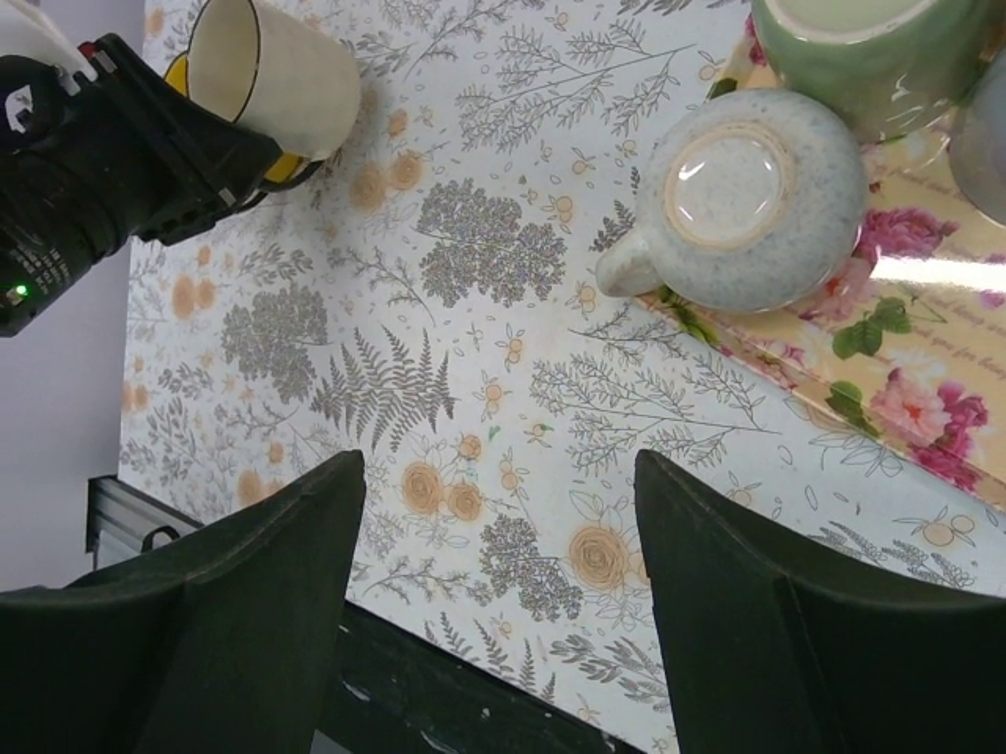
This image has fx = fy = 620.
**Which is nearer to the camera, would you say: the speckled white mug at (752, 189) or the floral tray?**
speckled white mug

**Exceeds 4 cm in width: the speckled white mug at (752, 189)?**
yes

